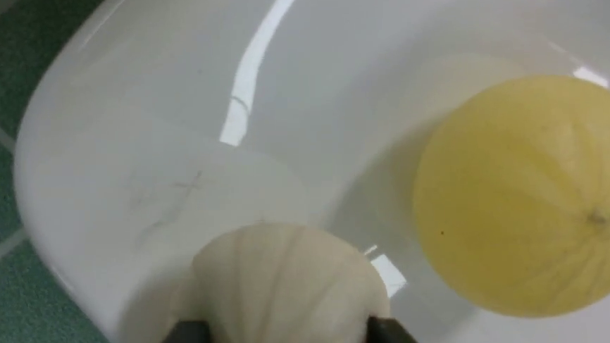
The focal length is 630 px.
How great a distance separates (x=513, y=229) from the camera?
0.441 feet

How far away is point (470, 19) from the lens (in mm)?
153

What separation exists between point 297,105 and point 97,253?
0.06 m

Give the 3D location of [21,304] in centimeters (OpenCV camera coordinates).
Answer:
(-6.8, 3.2, 14.6)

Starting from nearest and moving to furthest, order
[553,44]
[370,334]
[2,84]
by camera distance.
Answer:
1. [370,334]
2. [2,84]
3. [553,44]

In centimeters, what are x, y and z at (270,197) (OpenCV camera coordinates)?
(-0.8, 0.6, 15.2)

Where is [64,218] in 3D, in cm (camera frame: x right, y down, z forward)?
(-4.5, 0.9, 11.7)

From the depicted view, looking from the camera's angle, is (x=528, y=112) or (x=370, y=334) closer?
(x=370, y=334)

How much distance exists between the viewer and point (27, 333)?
0.489 feet

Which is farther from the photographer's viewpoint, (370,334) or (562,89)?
(562,89)

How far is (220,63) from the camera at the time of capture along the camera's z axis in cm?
13.3

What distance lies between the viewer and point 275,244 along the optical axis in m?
0.11

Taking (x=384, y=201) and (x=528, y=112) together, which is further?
(x=384, y=201)

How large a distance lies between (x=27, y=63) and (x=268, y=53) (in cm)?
5.1

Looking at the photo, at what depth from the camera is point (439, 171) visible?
0.473 ft

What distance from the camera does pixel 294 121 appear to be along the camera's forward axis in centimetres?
14.8

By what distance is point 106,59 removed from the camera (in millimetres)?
111

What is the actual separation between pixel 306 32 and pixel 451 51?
1.46 inches

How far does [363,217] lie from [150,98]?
2.56 inches

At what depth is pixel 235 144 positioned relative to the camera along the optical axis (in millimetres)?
144

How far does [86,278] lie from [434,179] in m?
0.08

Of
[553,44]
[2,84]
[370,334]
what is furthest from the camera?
[553,44]

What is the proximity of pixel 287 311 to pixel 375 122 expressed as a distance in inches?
2.56
